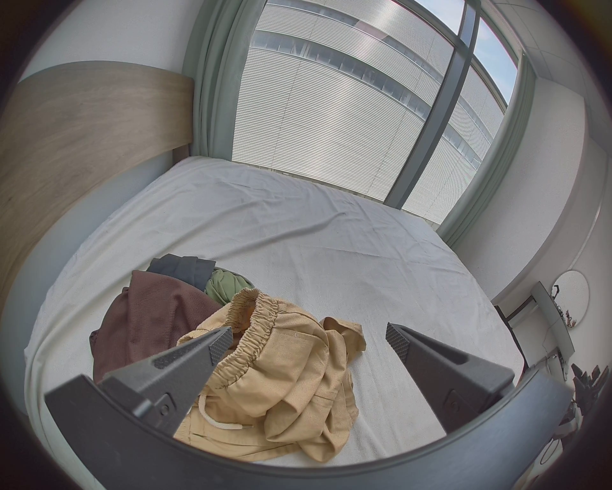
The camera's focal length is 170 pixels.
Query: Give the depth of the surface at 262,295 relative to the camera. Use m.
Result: 0.183 metres.
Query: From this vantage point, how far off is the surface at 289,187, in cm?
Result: 85.6 centimetres.
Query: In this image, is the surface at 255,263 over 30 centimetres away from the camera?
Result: Yep.
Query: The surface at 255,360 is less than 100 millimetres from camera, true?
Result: Nope.
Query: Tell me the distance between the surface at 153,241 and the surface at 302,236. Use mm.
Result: 439 millimetres.
